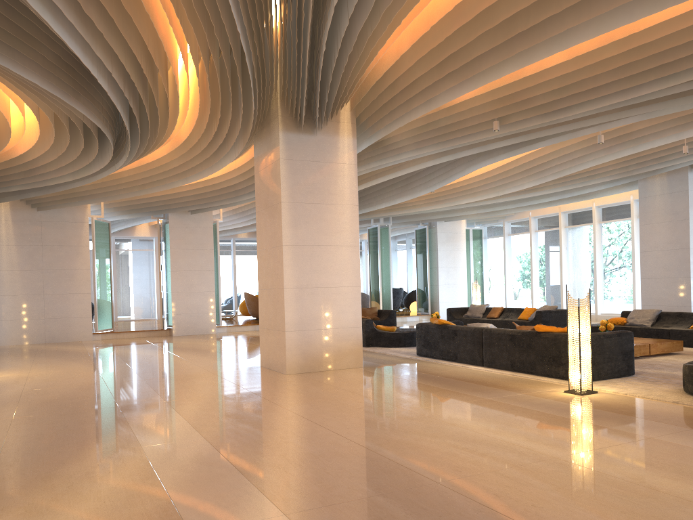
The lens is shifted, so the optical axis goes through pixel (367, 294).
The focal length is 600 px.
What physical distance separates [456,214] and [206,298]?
839 cm

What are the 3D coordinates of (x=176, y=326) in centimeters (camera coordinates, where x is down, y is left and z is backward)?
(92, 548, -1727)

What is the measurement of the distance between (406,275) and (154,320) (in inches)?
455

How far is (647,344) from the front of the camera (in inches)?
365

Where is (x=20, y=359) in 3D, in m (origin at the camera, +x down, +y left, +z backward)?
(1.29, 6.87, -11.89)

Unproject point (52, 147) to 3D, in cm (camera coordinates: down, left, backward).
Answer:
(-270, 581, -1107)

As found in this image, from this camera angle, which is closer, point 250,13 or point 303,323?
point 250,13

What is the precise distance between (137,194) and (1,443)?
9727 millimetres

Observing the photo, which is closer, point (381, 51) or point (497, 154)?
point (381, 51)

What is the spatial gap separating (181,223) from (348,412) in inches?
509

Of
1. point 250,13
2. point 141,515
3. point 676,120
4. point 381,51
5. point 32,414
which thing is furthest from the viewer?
point 676,120

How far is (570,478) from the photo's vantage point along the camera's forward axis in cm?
375

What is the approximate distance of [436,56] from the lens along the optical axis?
6.85 metres

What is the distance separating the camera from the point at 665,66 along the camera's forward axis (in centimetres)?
697

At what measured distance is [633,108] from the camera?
830cm

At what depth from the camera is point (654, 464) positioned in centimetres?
397

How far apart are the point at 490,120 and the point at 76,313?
12570 mm

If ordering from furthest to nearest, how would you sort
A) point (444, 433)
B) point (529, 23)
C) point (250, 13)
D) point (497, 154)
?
point (497, 154), point (529, 23), point (250, 13), point (444, 433)

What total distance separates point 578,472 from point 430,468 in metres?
0.94

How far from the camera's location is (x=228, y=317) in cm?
2442

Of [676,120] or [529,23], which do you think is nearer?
[529,23]

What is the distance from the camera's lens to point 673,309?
524 inches

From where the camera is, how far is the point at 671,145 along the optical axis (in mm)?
11514
